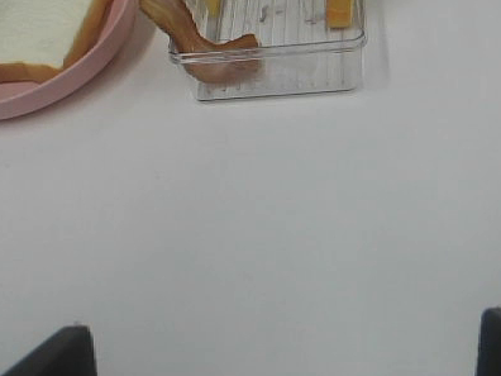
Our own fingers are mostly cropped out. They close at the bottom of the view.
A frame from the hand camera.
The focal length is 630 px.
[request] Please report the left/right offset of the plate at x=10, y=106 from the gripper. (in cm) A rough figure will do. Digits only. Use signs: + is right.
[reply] -18
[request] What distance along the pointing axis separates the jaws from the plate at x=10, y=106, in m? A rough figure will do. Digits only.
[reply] 0.35
